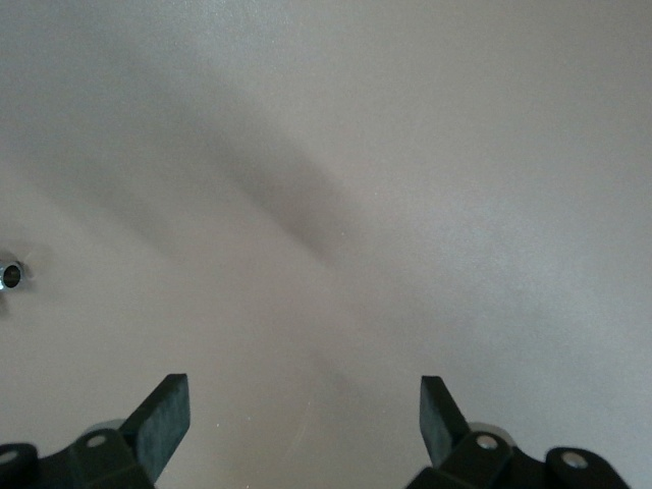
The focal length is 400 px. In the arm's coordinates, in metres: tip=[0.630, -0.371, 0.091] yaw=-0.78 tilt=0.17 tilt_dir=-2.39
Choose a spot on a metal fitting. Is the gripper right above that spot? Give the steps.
Metal fitting: at (12, 272)
Going straight down, the gripper lands at: (314, 309)
Gap right in the picture ≈ -0.189 m
Gap up in the picture ≈ 0.029 m
Picture right, in the arm's axes = (cos(yaw), sin(yaw)) = (cos(-0.78), sin(-0.78)) = (0.711, -0.703)
Picture up, in the arm's axes = (-sin(yaw), cos(yaw)) = (0.703, 0.711)
Move = gap right * picture right + gap up * picture up = -0.189 * (0.711, -0.703) + 0.029 * (0.703, 0.711) = (-0.114, 0.153) m
Target = tip + move = (0.630, -0.371) + (-0.114, 0.153) = (0.516, -0.218) m
Distance to move = sqrt((-0.114)^2 + 0.153^2) = 0.191 m
Lined up (within 0.02 m)? 0.191 >= 0.02, so no
